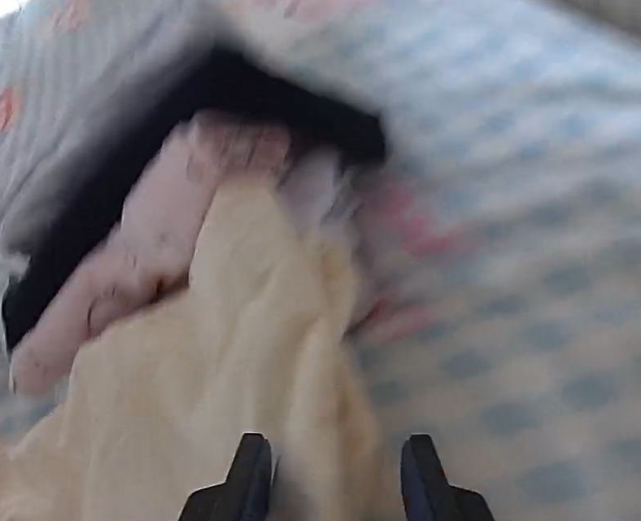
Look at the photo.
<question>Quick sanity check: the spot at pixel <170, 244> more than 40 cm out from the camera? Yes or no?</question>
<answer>no</answer>
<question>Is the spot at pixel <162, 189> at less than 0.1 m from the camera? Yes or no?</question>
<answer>no</answer>
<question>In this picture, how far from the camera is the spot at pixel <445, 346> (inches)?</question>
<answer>8 in</answer>
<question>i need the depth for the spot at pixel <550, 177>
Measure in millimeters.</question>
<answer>230 mm</answer>
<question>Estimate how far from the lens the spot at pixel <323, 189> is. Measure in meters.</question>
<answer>0.22 m</answer>
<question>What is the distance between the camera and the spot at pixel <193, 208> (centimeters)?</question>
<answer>19 cm</answer>
